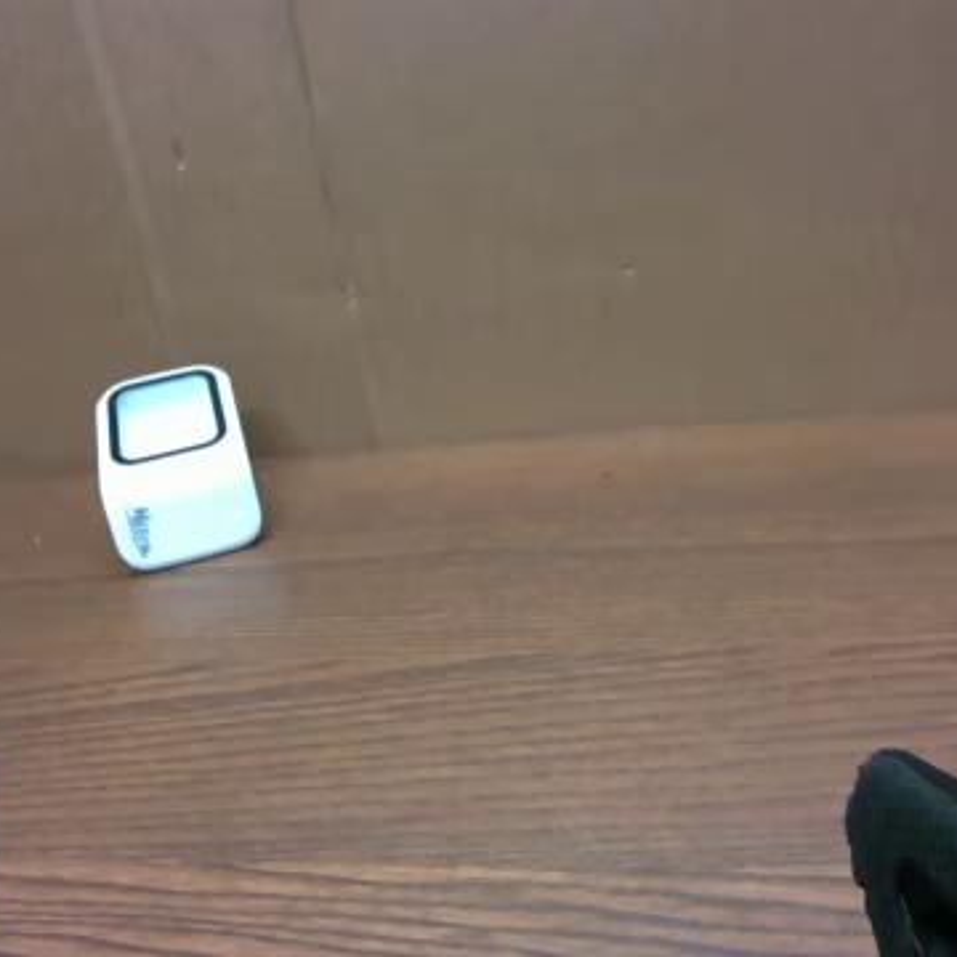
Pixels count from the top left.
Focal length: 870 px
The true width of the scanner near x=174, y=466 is nine centimetres.
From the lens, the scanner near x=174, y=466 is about fifty-two centimetres away.
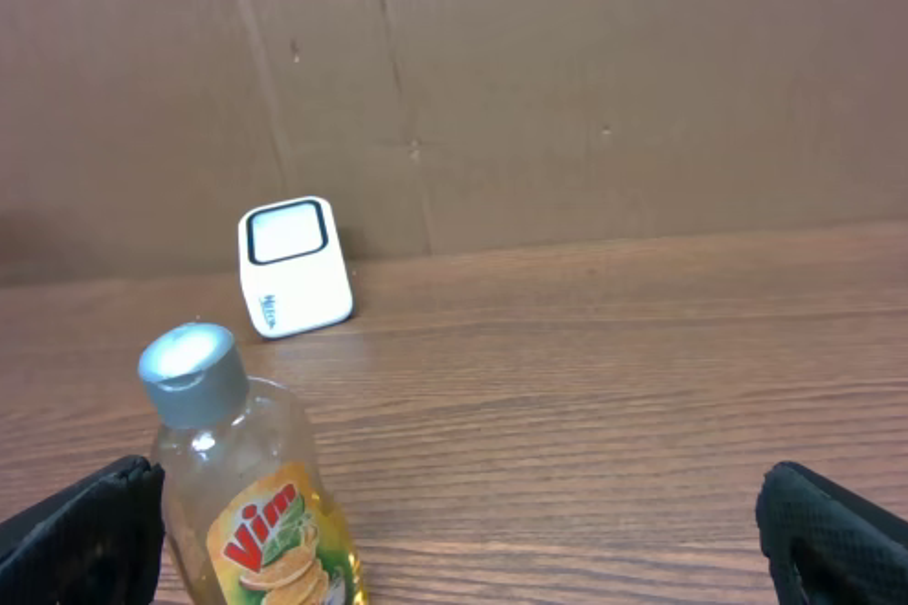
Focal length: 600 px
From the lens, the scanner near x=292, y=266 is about fifty-two centimetres away.
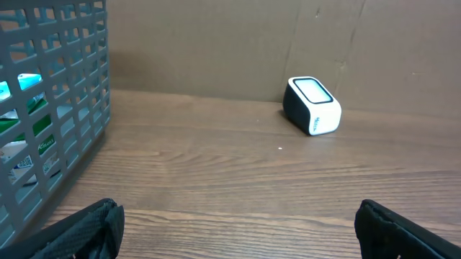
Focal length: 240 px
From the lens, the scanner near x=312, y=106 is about forty-eight centimetres away.
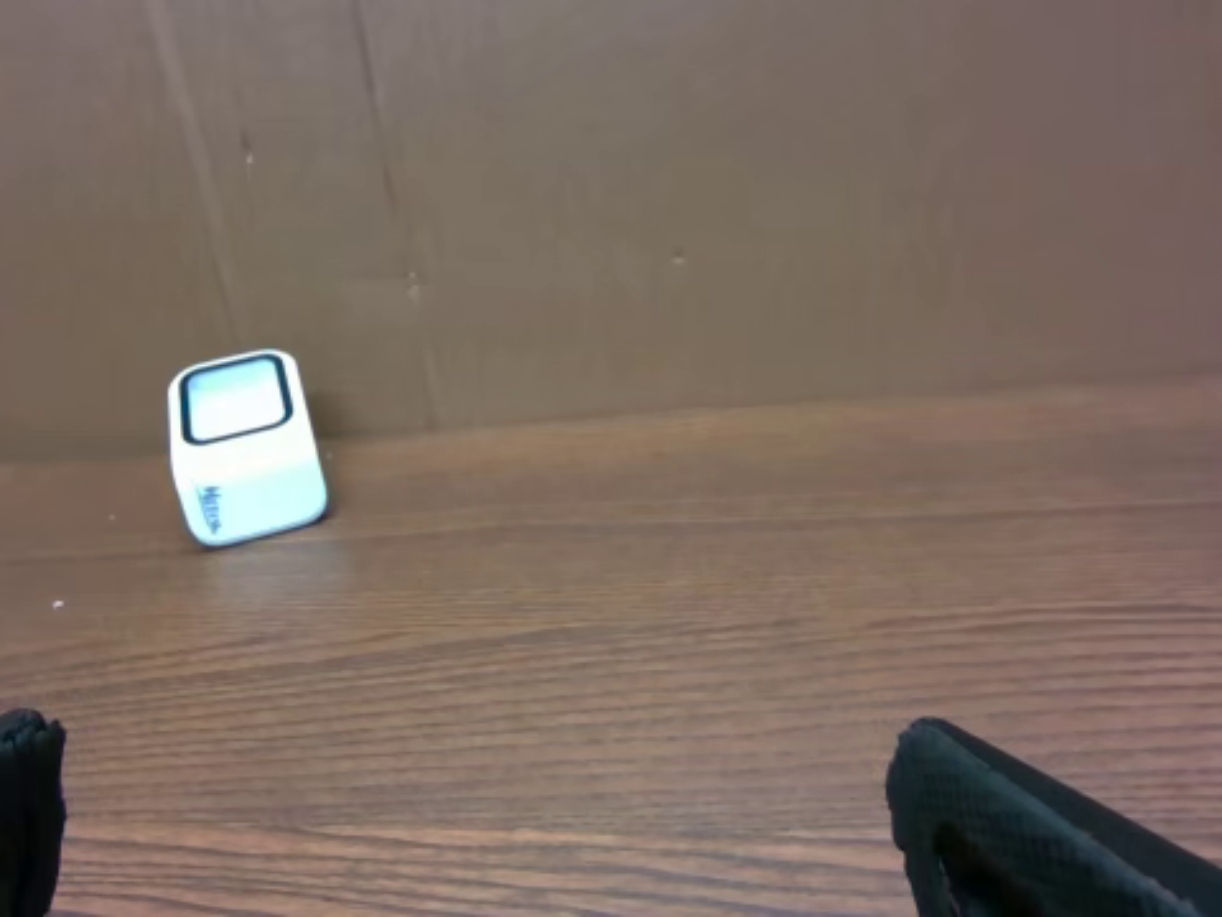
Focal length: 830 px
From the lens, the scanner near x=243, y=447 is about fifty-two centimetres away.
